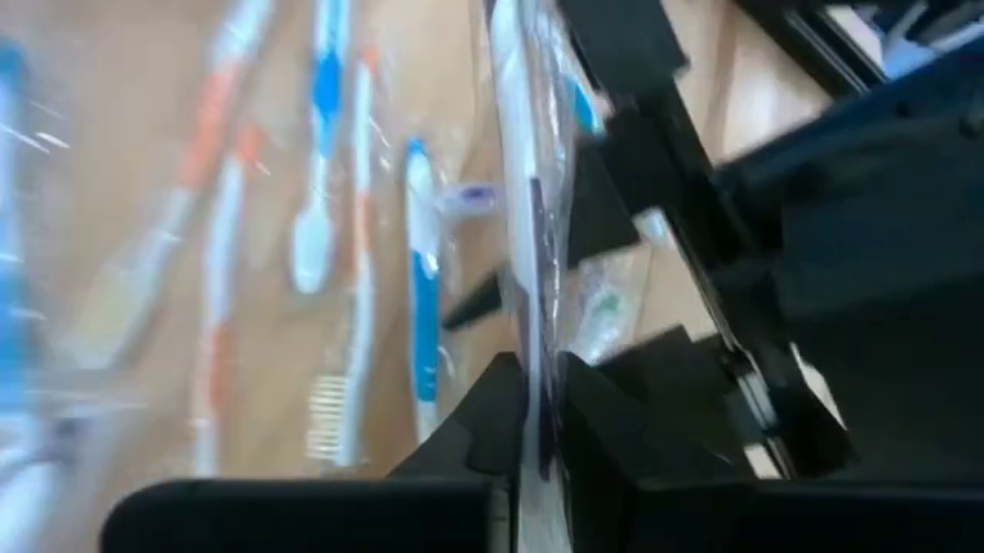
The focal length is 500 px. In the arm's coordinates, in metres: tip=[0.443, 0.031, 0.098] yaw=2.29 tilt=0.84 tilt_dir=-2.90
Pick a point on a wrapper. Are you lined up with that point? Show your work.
Wrapper: pixel (534, 361)
Going straight down, the gripper lands at: (403, 415)
Gap right in the image ≈ -0.008 m, ignoring height (the point only appears right of the landing spot because of the viewpoint)
Gap up in the image ≈ -0.002 m
Image right, in the arm's axes = (cos(yaw), sin(yaw)) = (cos(2.29), sin(2.29)) = (-0.659, 0.752)
Image up, in the arm's axes = (-sin(yaw), cos(yaw)) = (-0.752, -0.659)
Move = gap right * image right + gap up * image up = -0.008 * (-0.659, 0.752) + (-0.002) * (-0.752, -0.659) = (0.007, -0.005) m
Goal = tip + move = (0.443, 0.031) + (0.007, -0.005) = (0.450, 0.026) m
Distance to move = sqrt(0.007^2 + (-0.005)^2) = 0.009 m
Lined up (within 0.02 m)? 0.009 < 0.02, so yes
